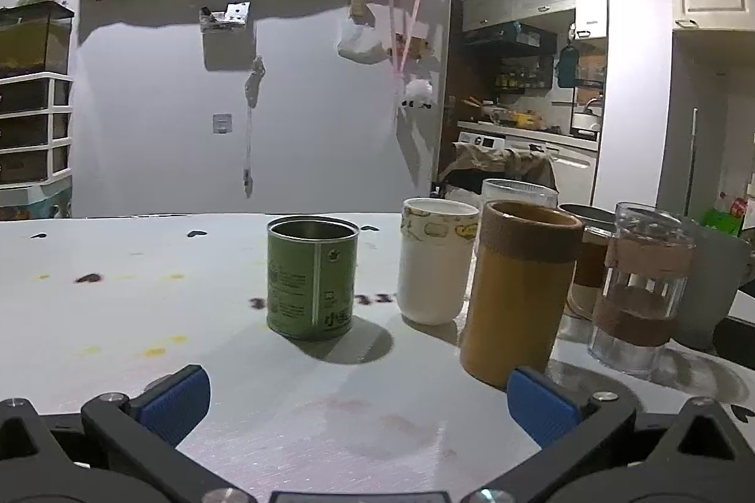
Fingers open to 100 mm. Is the green tin at pixel (311, 277) too wide for them? Reply YES or NO.
NO
Measured against the green tin at pixel (311, 277), does the white cup at pixel (436, 259) sit left or right in the frame?
right
Which side is the green tin at pixel (311, 277) on compared to the brown bamboo cup at pixel (519, 293) in the image, right or left?
left
